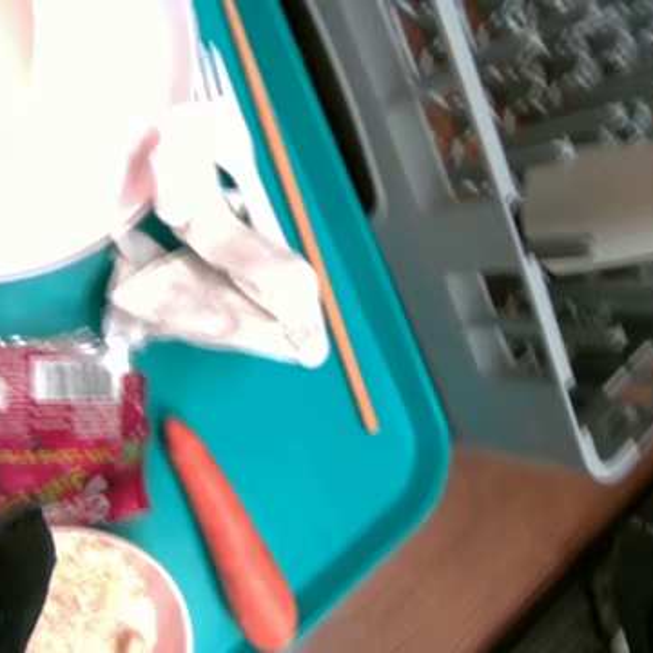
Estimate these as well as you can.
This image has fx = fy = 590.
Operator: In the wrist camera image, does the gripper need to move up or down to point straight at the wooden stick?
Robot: Up
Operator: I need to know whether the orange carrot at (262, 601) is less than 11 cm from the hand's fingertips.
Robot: No
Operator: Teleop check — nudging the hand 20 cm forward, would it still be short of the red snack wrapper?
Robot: No
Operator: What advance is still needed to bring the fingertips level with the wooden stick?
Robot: 23.3 cm
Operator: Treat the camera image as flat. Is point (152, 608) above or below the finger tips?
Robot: Below
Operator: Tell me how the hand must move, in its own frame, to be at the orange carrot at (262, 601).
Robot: Left: 3.4 cm, down: 16.8 cm, forward: 12.4 cm
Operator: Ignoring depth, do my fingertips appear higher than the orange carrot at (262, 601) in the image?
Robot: Yes
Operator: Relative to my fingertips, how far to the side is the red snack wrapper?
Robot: Left: 11.1 cm
